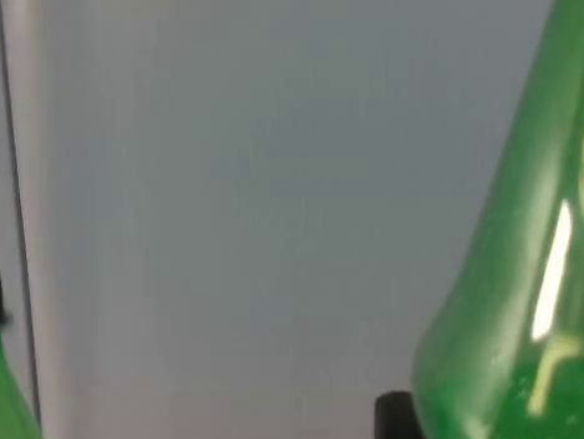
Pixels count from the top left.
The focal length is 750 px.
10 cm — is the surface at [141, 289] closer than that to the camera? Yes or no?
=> No.
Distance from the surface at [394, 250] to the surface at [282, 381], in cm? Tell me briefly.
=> Taking depth into account, the surface at [282, 381] and the surface at [394, 250] are 8.0 cm apart.
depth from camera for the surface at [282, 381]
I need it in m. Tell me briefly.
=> Measured from the camera, the surface at [282, 381] is 0.340 m away.
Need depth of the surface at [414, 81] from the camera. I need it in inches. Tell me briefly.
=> The estimated depth of the surface at [414, 81] from the camera is 12.1 in.
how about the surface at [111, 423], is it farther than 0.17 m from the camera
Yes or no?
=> Yes.
